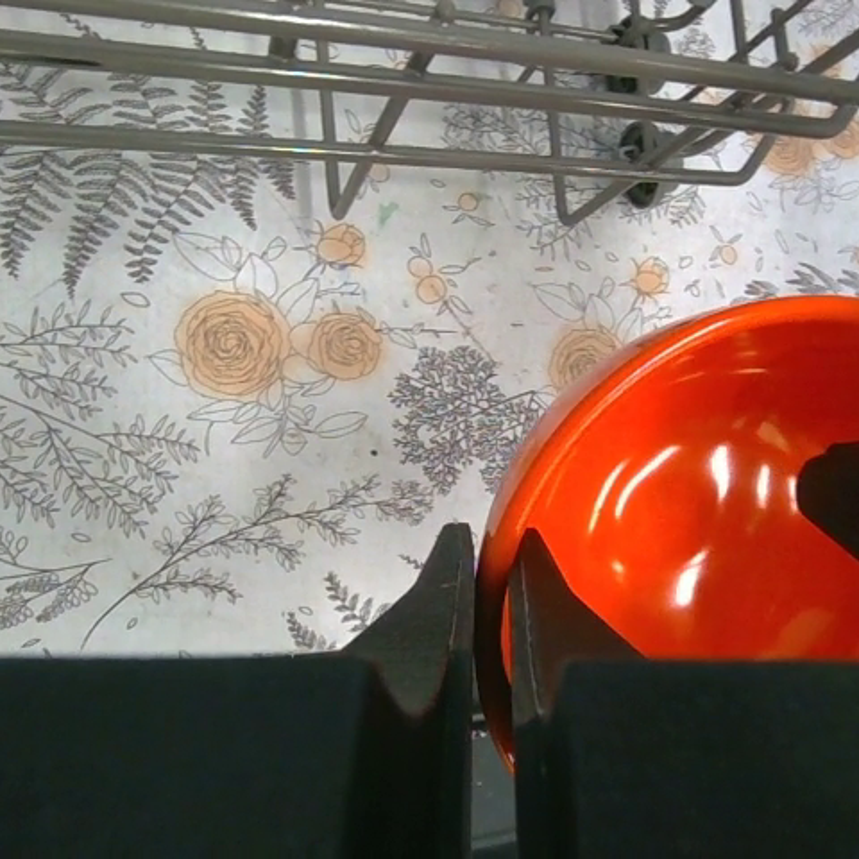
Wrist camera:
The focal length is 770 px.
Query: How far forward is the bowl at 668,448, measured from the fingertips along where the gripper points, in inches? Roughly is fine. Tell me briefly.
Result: Something like 1 inch.
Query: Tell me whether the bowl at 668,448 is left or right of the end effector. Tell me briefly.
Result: Going by the photo, right.
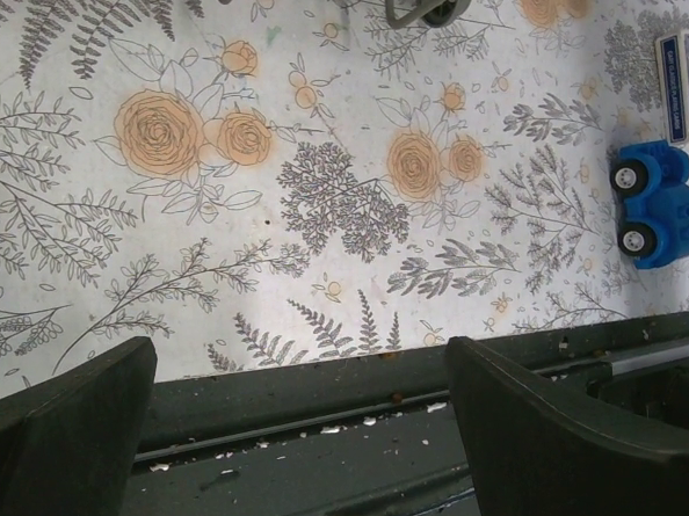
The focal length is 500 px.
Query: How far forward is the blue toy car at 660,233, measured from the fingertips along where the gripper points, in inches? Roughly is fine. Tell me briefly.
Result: Something like 7 inches.
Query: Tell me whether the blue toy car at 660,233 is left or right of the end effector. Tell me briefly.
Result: Going by the photo, right.
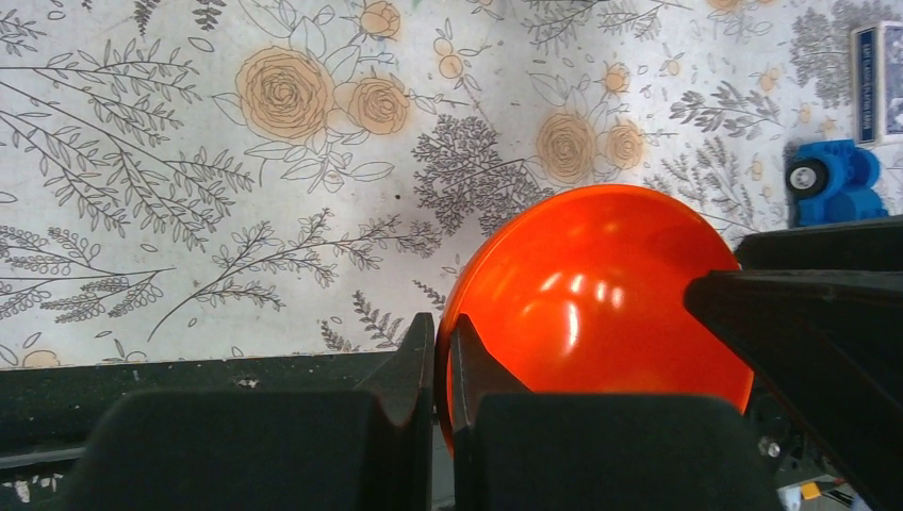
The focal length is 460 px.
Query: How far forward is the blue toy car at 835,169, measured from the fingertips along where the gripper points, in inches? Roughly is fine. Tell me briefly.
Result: Something like 6 inches.
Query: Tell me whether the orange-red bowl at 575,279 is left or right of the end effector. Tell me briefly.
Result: Going by the photo, right.
